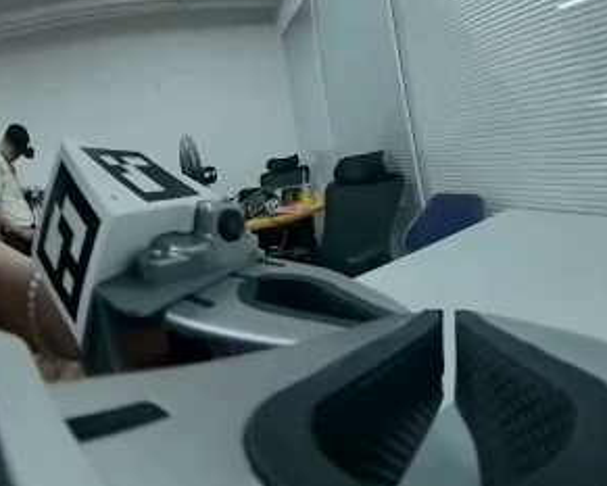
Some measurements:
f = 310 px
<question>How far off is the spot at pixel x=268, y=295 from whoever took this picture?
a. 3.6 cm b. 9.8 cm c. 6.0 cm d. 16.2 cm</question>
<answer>d.</answer>
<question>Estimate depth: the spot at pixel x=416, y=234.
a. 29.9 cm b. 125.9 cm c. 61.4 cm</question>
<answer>b.</answer>
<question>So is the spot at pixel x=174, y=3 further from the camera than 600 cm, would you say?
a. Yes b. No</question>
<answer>b.</answer>
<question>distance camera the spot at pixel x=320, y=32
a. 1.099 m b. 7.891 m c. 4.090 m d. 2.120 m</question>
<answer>d.</answer>
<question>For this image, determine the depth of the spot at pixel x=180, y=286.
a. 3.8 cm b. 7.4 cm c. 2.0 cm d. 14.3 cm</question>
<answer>d.</answer>
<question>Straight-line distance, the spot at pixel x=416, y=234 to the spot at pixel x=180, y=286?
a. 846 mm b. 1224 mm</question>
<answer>b.</answer>
